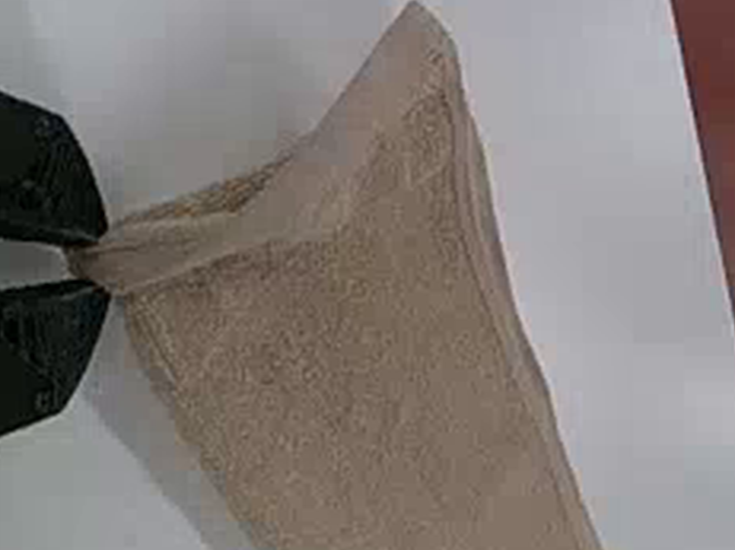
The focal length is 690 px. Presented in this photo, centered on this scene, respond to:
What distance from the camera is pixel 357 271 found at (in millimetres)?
269

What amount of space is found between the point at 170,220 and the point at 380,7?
0.132 m

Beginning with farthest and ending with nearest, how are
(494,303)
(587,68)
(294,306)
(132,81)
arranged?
(587,68)
(494,303)
(294,306)
(132,81)

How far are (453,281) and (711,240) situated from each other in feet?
0.994

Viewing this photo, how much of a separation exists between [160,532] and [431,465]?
12.2 centimetres

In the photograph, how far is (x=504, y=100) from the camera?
1.116 ft

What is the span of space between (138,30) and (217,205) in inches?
2.40

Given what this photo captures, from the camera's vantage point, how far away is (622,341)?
440 millimetres

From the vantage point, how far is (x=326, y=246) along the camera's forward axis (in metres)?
0.257

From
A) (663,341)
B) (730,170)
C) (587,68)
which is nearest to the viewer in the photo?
(587,68)

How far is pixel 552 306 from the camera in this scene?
384mm

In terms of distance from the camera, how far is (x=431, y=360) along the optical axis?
0.987ft

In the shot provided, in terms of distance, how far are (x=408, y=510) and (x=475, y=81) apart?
19.7cm

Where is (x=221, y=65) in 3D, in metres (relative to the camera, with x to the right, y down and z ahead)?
(-0.051, -0.072, 0.234)

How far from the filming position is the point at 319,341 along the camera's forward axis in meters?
0.259

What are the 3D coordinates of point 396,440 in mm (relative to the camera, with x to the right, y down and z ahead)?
(12, 69, 290)

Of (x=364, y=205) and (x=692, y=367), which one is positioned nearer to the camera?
(x=364, y=205)

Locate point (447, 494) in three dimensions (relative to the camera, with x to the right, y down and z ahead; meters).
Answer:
(0.036, 0.099, 0.315)

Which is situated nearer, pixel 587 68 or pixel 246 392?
pixel 246 392

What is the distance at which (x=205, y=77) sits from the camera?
0.231 meters

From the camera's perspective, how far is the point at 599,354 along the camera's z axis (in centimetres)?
42.1

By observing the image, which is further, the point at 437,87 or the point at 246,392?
the point at 437,87

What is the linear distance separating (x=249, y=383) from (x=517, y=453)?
0.547ft
